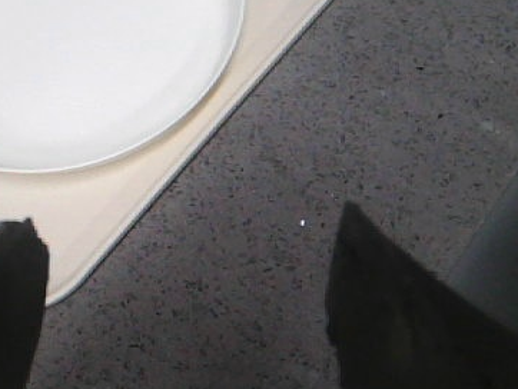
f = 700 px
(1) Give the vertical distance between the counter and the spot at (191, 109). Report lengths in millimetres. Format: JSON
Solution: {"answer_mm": 15}
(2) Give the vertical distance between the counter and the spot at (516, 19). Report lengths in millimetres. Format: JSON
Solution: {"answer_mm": 0}
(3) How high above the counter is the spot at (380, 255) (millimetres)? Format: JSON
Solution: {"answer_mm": 186}
